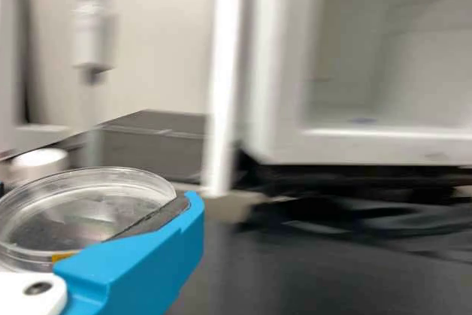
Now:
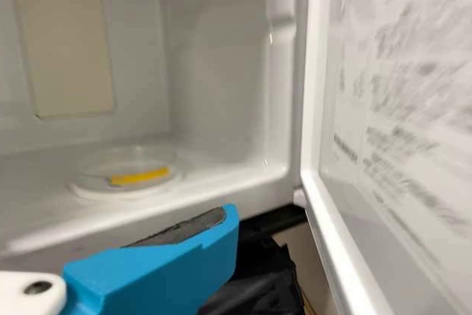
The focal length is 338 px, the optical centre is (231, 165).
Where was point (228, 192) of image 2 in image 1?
[439, 133]
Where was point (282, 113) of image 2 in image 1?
out of view
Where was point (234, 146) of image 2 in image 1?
[434, 110]
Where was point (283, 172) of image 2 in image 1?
out of view
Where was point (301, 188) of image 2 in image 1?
out of view
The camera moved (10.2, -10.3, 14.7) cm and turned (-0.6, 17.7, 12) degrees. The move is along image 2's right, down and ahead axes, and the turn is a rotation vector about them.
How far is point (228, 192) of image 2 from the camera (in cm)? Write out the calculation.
Match in image 1: (439, 133)
Lens distortion: small
Without the rotation = (439, 133) rotated by (0.6, -17.7, -12) degrees = (306, 106)
Parallax in y = 106 - 192 = -86 px
Pixels from centre = 106 - 165 = -59 px
Depth = (focal length · move down - pixels from centre · move ahead) / parallax = (338 · (-10.3) - (-59) · 14.7) / (-86) = (-3481.4 - (-867.3)) / (-86) = -2614.1 / (-86) = 30.4 cm
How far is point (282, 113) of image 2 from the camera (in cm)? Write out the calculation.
Match in image 1: out of view, so can't triangulate
Depth ≈ 32.8 cm
